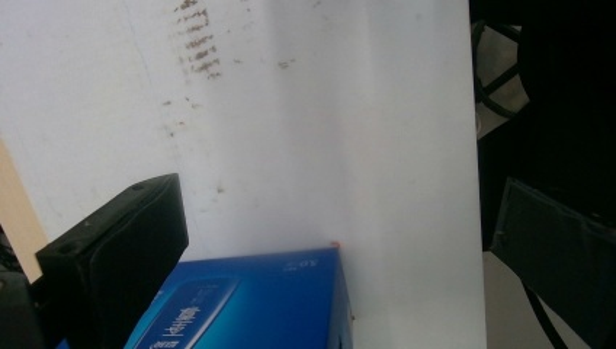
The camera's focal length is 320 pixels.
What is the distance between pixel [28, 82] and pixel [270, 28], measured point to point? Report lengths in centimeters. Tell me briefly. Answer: Measured point to point, pixel [28, 82] and pixel [270, 28] are 27.0 centimeters apart.
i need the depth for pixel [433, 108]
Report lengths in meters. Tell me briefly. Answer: In camera coordinates, pixel [433, 108] has a depth of 0.285 meters.
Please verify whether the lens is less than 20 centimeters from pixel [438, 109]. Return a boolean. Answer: false
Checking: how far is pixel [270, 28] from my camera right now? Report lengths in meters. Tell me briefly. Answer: The depth of pixel [270, 28] is 0.284 meters.
